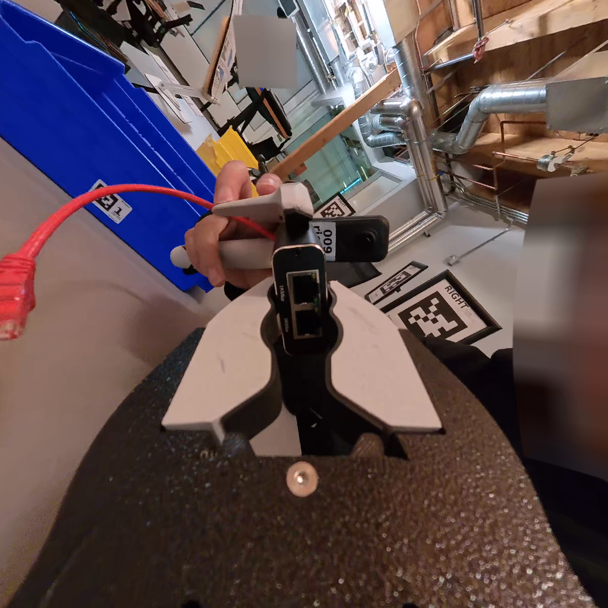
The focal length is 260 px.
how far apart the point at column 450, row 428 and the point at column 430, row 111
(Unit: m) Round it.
I'd say 4.39 m.

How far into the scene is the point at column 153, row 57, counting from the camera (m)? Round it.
About 1.16 m.

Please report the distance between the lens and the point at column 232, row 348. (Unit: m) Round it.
I'd estimate 0.08 m.

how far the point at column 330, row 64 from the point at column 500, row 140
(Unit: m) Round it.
Straight line: 3.43 m.

